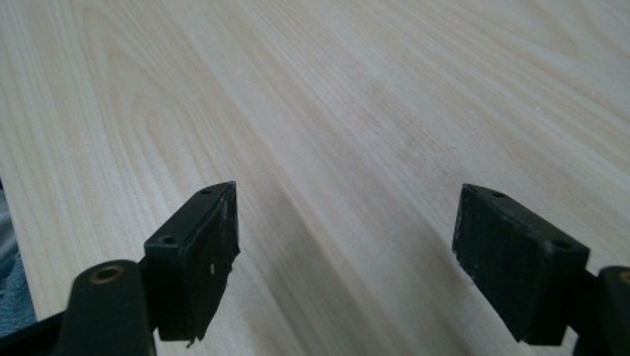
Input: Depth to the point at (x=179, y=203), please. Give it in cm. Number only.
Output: 13.2
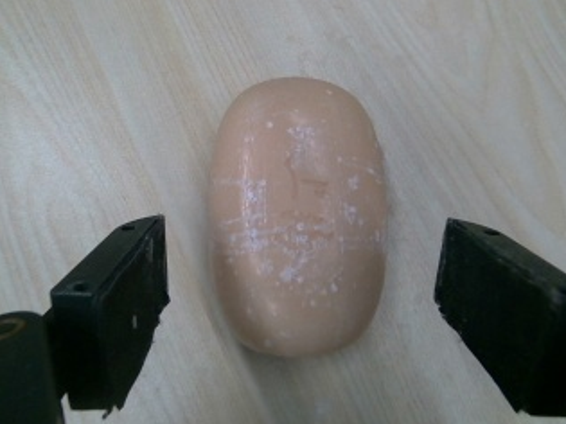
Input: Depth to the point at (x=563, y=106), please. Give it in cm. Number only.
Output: 16.1
